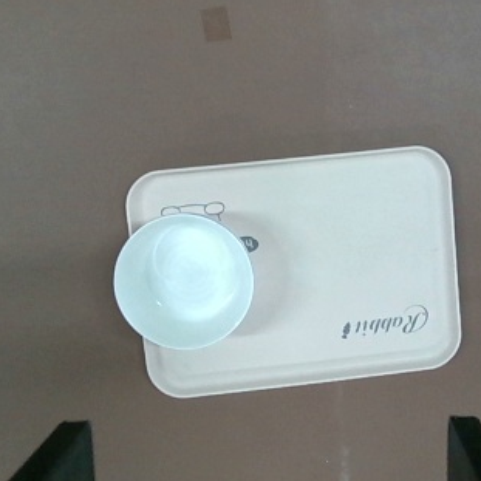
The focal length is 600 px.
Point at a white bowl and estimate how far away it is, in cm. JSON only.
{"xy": [183, 282], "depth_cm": 55.7}
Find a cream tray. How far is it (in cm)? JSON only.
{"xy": [337, 276], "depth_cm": 58.2}
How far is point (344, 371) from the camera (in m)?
0.592
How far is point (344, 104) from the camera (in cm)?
56.6
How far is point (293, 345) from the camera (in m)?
0.586
